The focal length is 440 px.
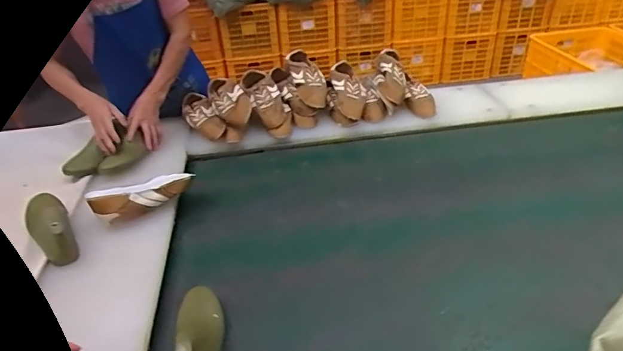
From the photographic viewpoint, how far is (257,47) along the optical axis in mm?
2811

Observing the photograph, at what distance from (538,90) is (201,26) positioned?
6.572ft

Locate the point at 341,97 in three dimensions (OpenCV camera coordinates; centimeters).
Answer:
(9.3, -23.8, 136.7)

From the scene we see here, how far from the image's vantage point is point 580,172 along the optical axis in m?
1.173

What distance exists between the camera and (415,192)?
1171 mm

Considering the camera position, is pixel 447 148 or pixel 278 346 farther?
pixel 447 148

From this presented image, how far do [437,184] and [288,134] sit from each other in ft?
1.507

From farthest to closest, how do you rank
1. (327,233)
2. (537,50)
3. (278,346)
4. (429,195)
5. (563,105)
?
(537,50) > (563,105) > (429,195) > (327,233) > (278,346)

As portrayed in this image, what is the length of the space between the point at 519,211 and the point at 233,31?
2.118 m

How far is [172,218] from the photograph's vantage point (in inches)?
42.38

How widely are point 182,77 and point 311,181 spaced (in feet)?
1.724

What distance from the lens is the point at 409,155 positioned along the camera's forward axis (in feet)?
4.184

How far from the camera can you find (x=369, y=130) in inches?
53.52

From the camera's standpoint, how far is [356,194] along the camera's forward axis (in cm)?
115.2

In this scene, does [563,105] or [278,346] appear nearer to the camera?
[278,346]

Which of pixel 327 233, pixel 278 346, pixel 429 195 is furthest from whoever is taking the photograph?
pixel 429 195

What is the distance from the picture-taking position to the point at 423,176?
121.7 cm

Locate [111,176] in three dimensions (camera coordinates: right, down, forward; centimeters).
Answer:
(-53.0, 0.2, 117.9)

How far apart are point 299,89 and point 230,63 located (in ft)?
5.388

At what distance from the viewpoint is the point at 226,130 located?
128.5cm

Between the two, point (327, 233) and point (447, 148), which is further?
point (447, 148)

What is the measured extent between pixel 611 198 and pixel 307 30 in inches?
83.46

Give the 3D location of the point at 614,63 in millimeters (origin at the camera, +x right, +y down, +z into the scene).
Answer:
(1460, -539, 2140)
